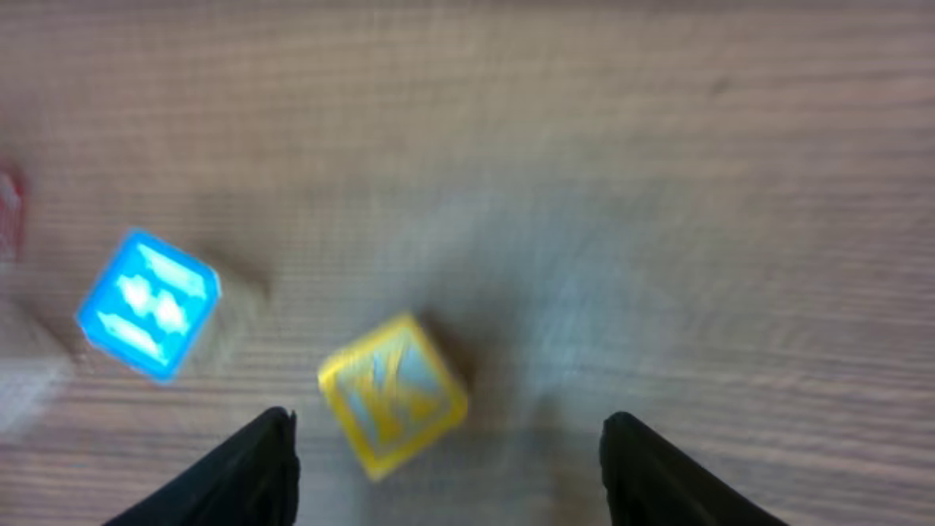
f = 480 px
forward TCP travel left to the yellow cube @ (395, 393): 3 cm
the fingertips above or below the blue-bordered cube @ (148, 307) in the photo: below
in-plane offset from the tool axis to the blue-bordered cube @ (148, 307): 9 cm left, 1 cm up
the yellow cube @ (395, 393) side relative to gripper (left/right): left
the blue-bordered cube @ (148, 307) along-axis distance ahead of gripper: 4 cm
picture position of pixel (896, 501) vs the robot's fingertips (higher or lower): lower
